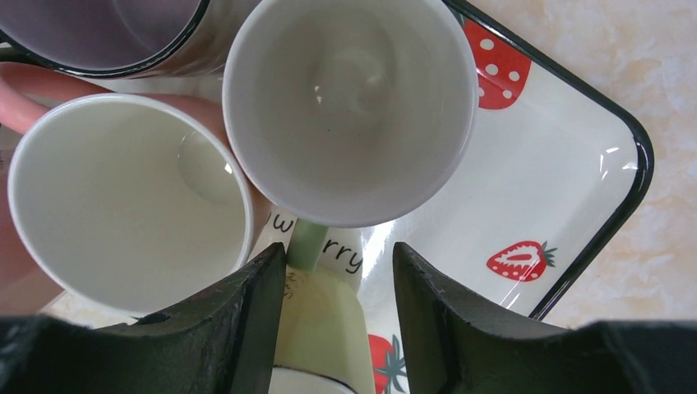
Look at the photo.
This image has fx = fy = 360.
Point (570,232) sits 0.239 m from the camera.
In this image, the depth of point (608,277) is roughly 0.252 m.
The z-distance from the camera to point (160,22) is 0.189 m.
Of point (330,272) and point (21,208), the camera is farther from point (330,272).
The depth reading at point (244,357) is 0.084 m.
